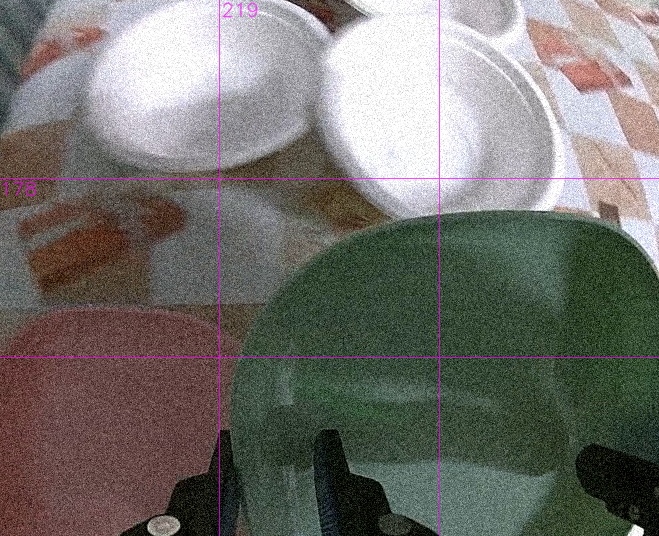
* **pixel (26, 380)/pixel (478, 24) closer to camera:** Pixel (26, 380)
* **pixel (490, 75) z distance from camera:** 0.213 meters
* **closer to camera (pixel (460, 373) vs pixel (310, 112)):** Pixel (460, 373)
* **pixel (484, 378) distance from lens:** 0.132 meters
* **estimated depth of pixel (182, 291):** 0.202 meters
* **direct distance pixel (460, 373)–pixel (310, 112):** 0.131 meters
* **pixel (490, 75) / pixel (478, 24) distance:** 0.078 meters
